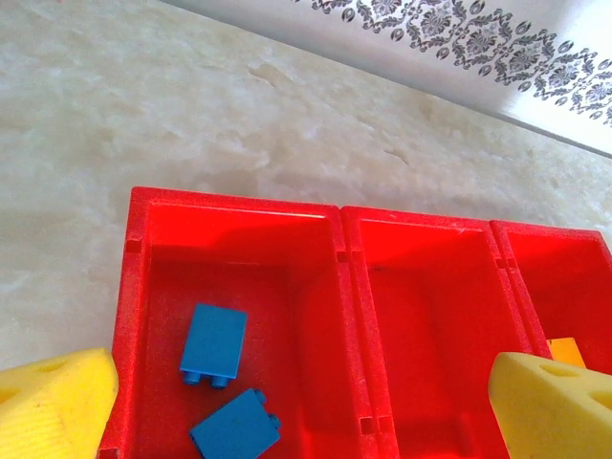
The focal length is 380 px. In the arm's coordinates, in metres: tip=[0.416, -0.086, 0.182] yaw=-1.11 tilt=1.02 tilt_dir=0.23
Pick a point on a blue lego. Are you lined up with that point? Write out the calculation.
Blue lego: at (213, 346)
Going straight down, the gripper lands at: (213, 410)
Error right in the image ≈ -0.004 m
Error up in the image ≈ 0.033 m
Image right, in the arm's axes = (cos(yaw), sin(yaw)) = (cos(-1.11), sin(-1.11)) = (0.445, -0.896)
Image up, in the arm's axes = (-sin(yaw), cos(yaw)) = (0.896, 0.445)
Move = error right × image right + error up × image up = -0.004 × (0.445, -0.896) + 0.033 × (0.896, 0.445) = (0.028, 0.018) m
Target = tip + move = (0.416, -0.086) + (0.028, 0.018) = (0.444, -0.068) m
Length of the move = √(0.028² + 0.018²) = 0.033 m
Lined up (within 0.02 m)? 0.033 ≥ 0.02, so no
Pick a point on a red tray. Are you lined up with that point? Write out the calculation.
Red tray: at (383, 313)
Going straight down, the gripper lands at: (213, 410)
Error right in the image ≈ 0.129 m
Error up in the image ≈ 0.076 m
Image right, in the arm's axes = (cos(yaw), sin(yaw)) = (cos(-1.11), sin(-1.11)) = (0.445, -0.896)
Image up, in the arm's axes = (-sin(yaw), cos(yaw)) = (0.896, 0.445)
Move = error right × image right + error up × image up = 0.129 × (0.445, -0.896) + 0.076 × (0.896, 0.445) = (0.126, -0.082) m
Target = tip + move = (0.416, -0.086) + (0.126, -0.082) = (0.542, -0.168) m
Length of the move = √(0.126² + (-0.082)²) = 0.150 m
Lined up (within 0.02 m)? 0.150 ≥ 0.02, so no
